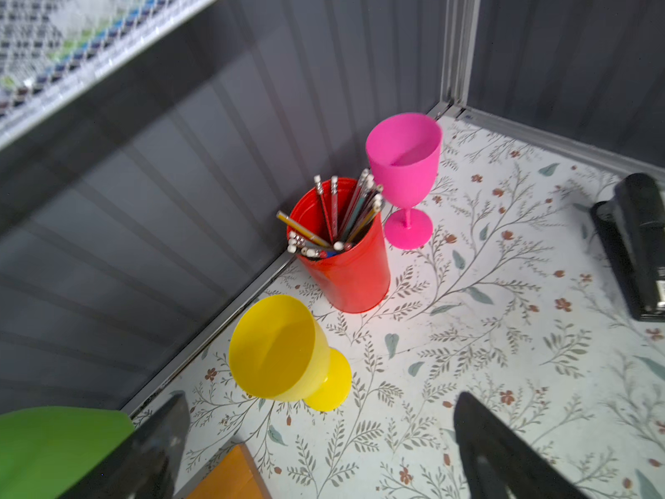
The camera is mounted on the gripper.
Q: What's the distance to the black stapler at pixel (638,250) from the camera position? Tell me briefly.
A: The camera is 32.2cm from the black stapler at pixel (638,250).
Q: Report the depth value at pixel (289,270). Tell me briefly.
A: Maybe 47.5cm.
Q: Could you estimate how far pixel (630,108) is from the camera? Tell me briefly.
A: The depth is 42.6cm.
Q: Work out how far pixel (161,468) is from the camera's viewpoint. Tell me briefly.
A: Estimated at 7.9cm.
